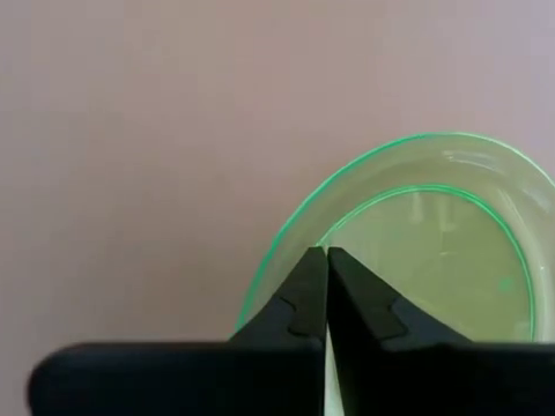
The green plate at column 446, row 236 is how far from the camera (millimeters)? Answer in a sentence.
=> From the lens, the green plate at column 446, row 236 is about 139 mm away.
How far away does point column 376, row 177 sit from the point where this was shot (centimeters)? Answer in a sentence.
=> From where the picture was taken, point column 376, row 177 is about 13.0 cm away.
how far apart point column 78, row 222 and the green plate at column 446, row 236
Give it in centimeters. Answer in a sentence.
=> distance from point column 78, row 222 to the green plate at column 446, row 236 is roughly 12.4 cm
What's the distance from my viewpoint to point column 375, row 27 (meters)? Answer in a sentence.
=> From the lens, point column 375, row 27 is about 0.133 m away.
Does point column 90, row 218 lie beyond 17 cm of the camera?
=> no
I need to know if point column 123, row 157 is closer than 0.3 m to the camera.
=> yes
